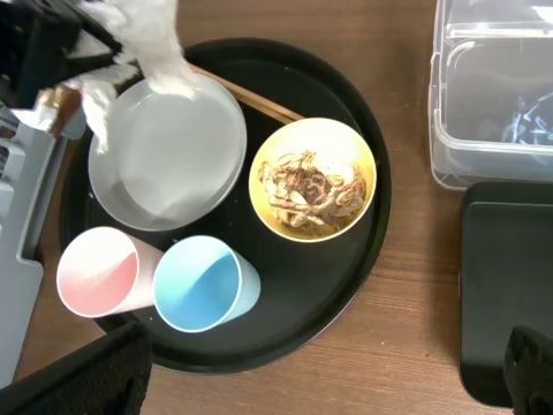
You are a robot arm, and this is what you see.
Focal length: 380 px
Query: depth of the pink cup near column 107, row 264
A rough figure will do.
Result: 35cm
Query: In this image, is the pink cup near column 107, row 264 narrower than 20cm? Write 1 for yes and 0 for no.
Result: 1
